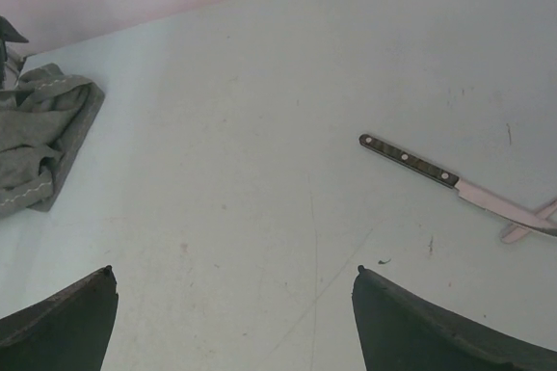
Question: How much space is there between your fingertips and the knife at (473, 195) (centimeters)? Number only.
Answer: 34.2

